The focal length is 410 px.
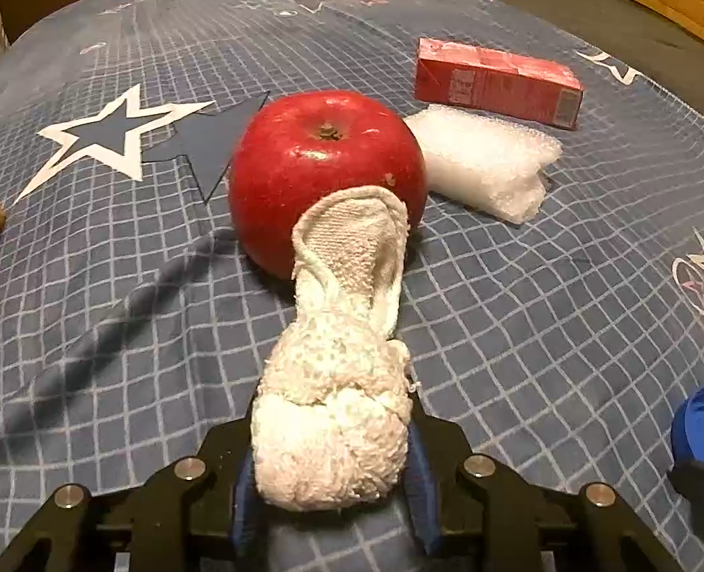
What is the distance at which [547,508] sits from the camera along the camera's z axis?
0.063 m

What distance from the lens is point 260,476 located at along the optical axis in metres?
0.081

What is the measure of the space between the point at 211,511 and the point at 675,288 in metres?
0.223

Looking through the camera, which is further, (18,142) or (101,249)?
(18,142)

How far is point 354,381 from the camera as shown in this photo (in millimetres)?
90

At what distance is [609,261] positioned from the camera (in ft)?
0.570

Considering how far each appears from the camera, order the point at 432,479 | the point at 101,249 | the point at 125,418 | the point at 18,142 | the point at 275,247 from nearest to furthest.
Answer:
the point at 432,479 < the point at 125,418 < the point at 275,247 < the point at 101,249 < the point at 18,142

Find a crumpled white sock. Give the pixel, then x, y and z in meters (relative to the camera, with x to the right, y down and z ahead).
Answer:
(339,373), at (-0.003, 0.019, 0.091)

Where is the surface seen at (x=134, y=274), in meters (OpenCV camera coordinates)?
(-0.090, -0.005, 0.153)

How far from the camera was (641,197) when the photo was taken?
0.705 feet

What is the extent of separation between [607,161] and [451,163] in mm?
143

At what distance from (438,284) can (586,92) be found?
1.030ft

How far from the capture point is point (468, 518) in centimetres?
6.2

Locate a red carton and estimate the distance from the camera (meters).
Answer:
(496,83), 0.254 meters

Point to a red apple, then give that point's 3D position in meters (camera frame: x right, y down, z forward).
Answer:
(319, 159), at (-0.010, -0.041, 0.131)

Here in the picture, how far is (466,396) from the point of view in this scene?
0.423ft

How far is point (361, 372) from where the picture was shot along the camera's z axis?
0.299 feet

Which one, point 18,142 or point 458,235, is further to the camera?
point 18,142

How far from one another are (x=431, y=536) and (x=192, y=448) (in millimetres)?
79

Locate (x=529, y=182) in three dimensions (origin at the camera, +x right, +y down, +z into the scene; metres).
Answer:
(0.090, -0.053, 0.191)
